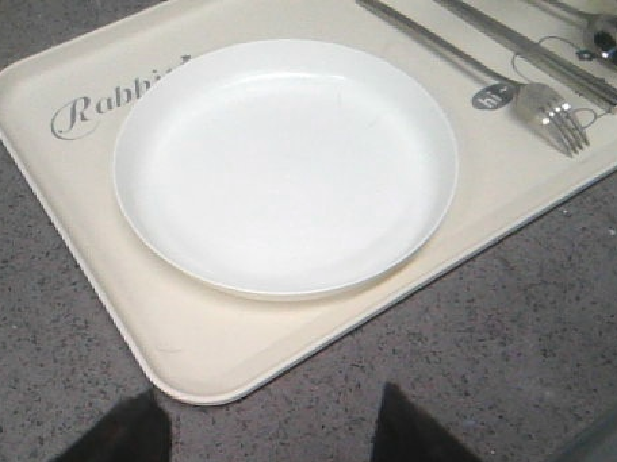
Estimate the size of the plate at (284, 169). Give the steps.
Actual size ≈ 18.2 cm
Opposite edges: (112, 170), (456, 170)
Size in pixels = 456 − 112 = 344 px
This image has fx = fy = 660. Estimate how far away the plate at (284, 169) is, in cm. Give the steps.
Depth = focal length × actual size / size in pixels = 660 × 18.2 / 344 = 34.9 cm
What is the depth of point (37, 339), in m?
0.32
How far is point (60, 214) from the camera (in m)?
0.36
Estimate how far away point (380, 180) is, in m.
0.36
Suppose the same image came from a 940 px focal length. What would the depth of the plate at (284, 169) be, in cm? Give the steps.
Depth = focal length × actual size / size in pixels = 940 × 18.2 / 344 = 49.7 cm
